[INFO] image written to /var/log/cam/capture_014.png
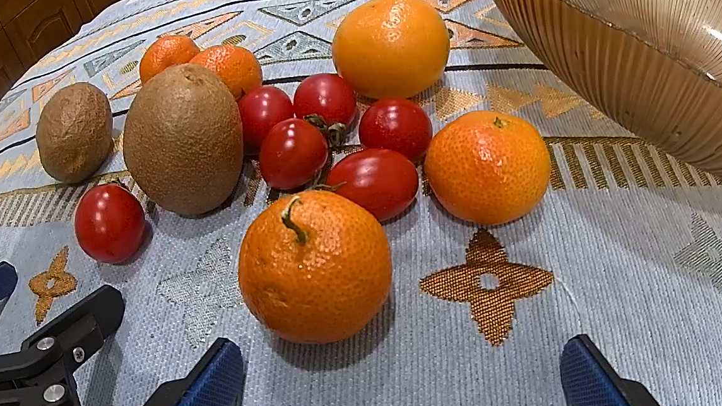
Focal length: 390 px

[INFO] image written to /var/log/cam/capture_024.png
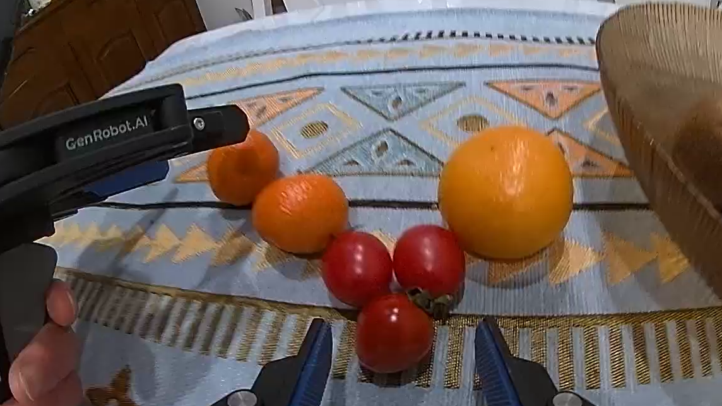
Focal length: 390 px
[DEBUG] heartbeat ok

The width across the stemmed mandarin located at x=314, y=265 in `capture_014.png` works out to 4.3 cm.
